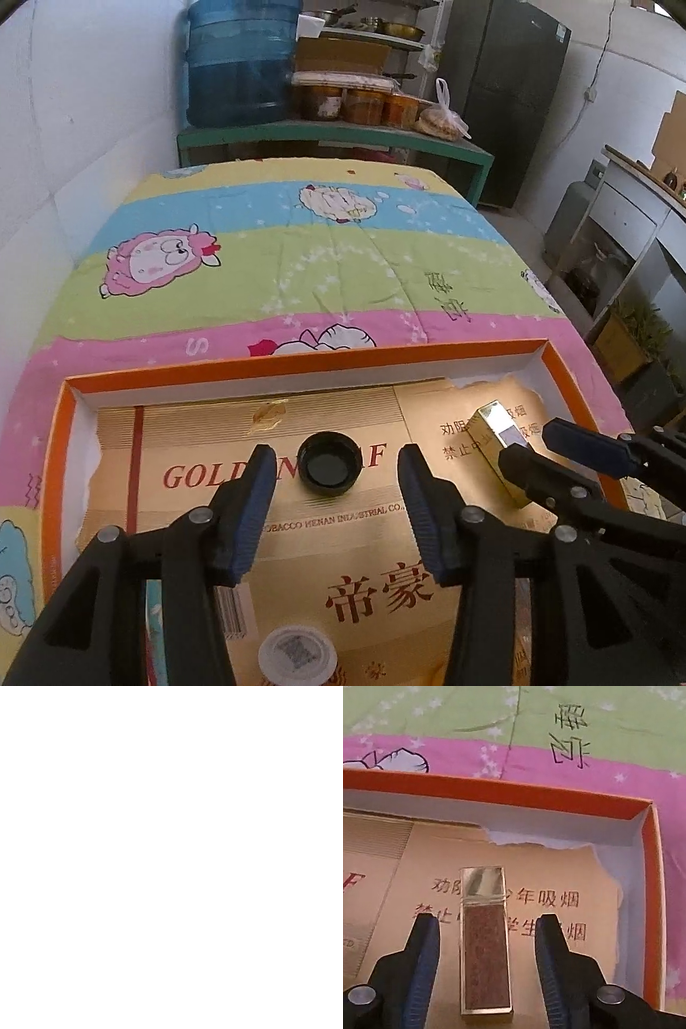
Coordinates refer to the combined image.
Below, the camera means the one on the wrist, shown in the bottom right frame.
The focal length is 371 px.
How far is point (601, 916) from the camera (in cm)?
14.7
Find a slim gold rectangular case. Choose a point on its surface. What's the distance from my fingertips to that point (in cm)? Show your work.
Where the fingertips would meet: pixel (493, 930), depth ≈ 12.9 cm
Slim gold rectangular case: pixel (486, 946), depth ≈ 12.6 cm
Forward = object depth - fingertip depth = 12.6 - 12.9 = -0.3 cm
Right of the fingertips ≈ -0.2 cm
Down from the fingertips ≈ 0.5 cm
Total distance = √(forward² + right² + down²) = √((-0.3)² + (-0.2)² + 0.5²) = 0.6 cm
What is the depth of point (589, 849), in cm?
16.5
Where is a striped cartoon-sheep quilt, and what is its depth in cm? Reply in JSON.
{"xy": [497, 694], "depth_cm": 25.1}
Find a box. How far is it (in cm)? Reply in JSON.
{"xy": [653, 898], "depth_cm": 12.6}
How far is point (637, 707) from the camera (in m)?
0.237
